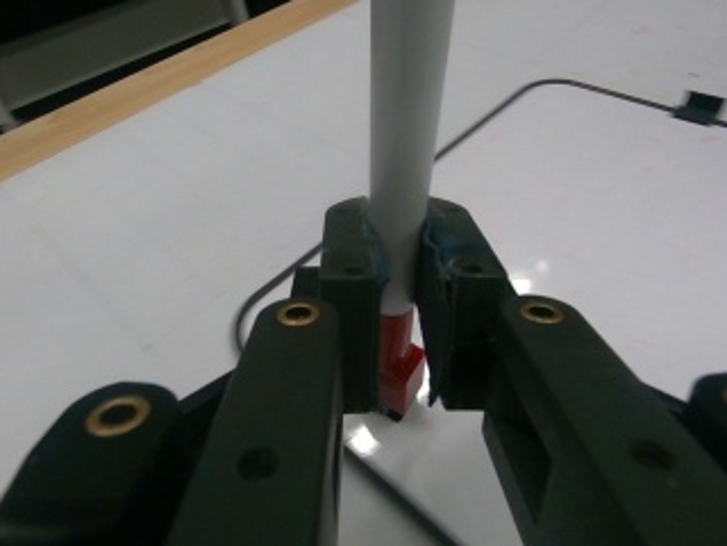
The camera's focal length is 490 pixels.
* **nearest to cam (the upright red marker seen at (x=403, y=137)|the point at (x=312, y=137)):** upright red marker seen at (x=403, y=137)
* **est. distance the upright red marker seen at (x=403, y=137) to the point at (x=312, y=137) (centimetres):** 16.7
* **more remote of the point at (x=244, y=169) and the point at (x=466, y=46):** point at (x=466, y=46)
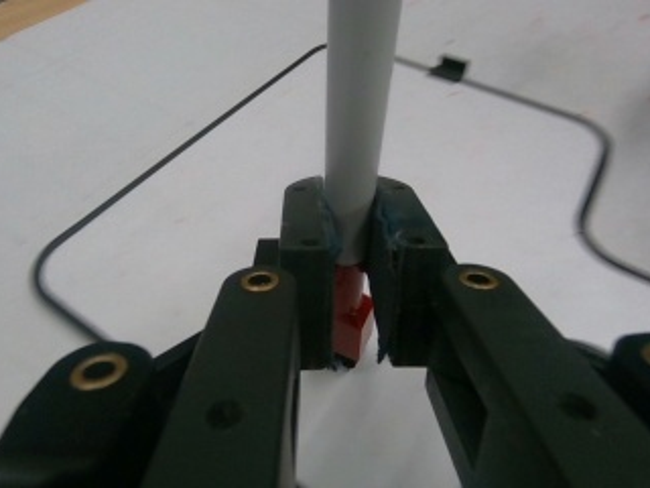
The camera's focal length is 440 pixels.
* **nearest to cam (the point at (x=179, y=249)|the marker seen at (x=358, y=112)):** marker seen at (x=358, y=112)
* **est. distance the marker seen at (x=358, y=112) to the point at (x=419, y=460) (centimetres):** 9.1
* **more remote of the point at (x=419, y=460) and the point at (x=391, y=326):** point at (x=419, y=460)
